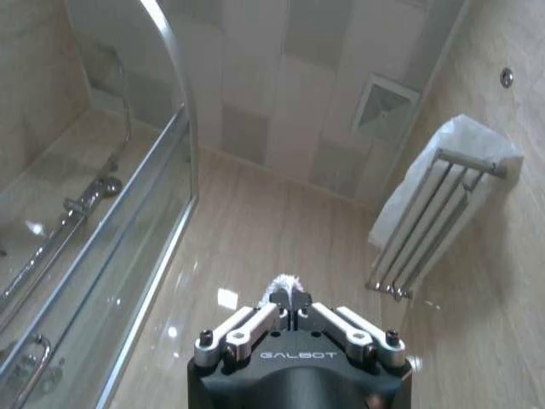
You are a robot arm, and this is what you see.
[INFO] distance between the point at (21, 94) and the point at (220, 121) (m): 0.98
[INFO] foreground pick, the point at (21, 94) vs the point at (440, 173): point at (440, 173)
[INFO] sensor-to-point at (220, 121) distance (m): 1.70
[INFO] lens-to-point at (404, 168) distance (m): 1.50
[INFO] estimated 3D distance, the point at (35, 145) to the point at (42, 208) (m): 0.31
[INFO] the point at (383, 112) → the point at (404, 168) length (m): 0.25
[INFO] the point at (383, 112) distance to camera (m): 1.47
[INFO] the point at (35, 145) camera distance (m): 1.47
